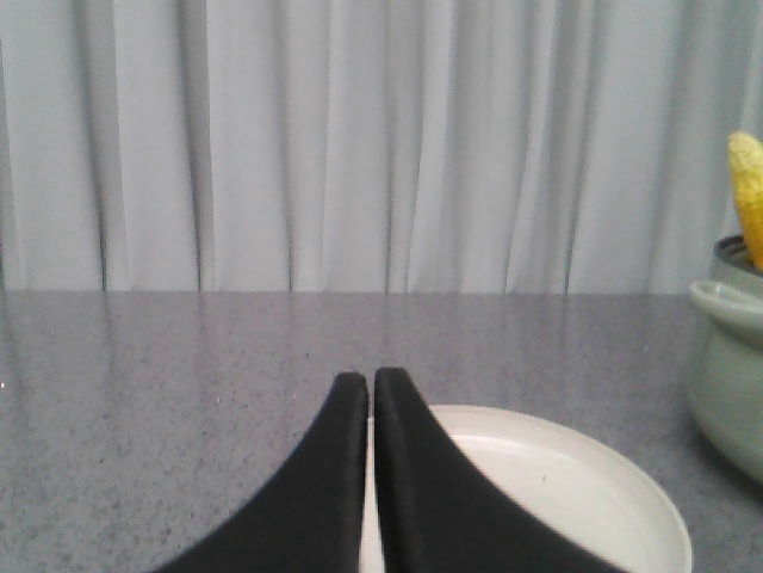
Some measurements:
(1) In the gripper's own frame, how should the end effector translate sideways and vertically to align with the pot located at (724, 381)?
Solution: right by 22.1 centimeters; down by 13.0 centimeters
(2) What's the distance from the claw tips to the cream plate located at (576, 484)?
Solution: 27.7 centimeters
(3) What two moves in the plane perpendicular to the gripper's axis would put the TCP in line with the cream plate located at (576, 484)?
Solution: right by 12.5 centimeters; down by 17.7 centimeters
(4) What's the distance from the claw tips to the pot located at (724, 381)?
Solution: 32.9 centimeters
